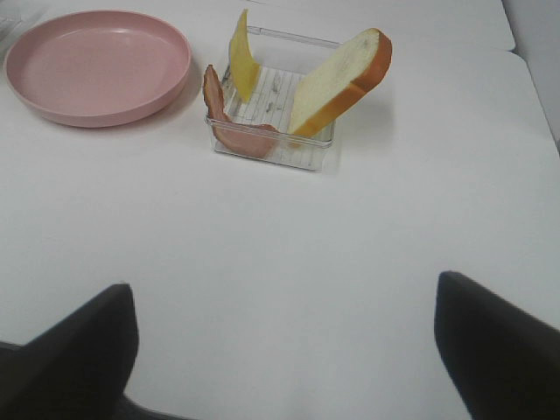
Input: How far must the end effector move forward until its tips are level with the curled ham slice at pixel <251, 144>?
Output: Around 35.2cm.
Input: How far should you strafe to line up with the curled ham slice at pixel <251, 144>?
Output: 2.3cm left.
